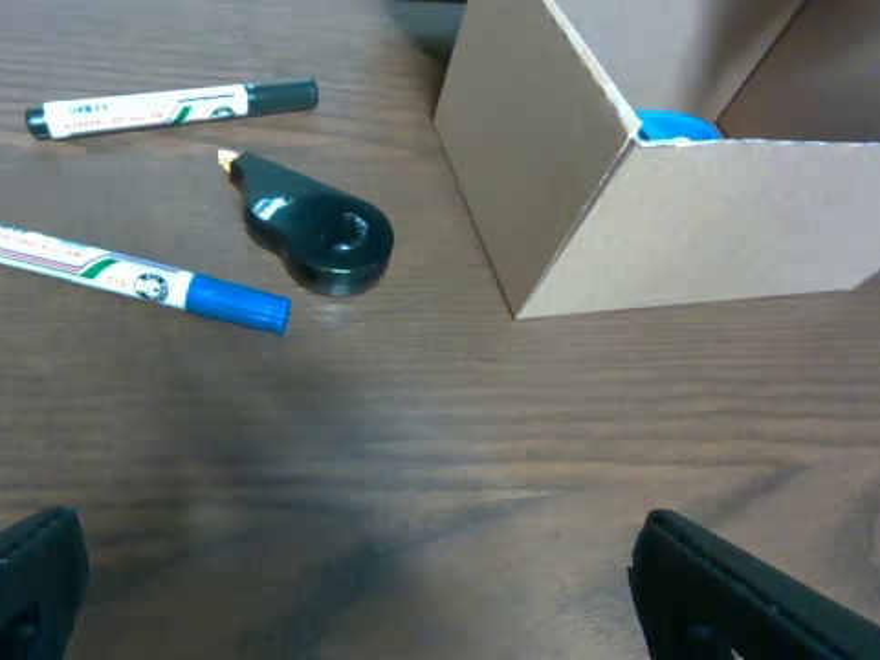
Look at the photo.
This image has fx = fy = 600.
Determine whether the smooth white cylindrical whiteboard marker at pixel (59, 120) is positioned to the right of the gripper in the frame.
no
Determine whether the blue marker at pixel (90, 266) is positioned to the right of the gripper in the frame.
no
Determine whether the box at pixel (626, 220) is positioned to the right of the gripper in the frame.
yes
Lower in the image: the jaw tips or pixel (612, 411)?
the jaw tips
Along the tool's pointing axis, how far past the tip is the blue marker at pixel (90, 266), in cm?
approx. 14.3cm
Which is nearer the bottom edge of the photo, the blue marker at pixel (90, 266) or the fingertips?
the fingertips
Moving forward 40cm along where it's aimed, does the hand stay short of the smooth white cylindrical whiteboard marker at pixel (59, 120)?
no
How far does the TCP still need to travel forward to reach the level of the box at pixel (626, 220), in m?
approx. 0.136m
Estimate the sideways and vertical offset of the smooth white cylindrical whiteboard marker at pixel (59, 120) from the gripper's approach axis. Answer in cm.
13.3cm left and 4.0cm up
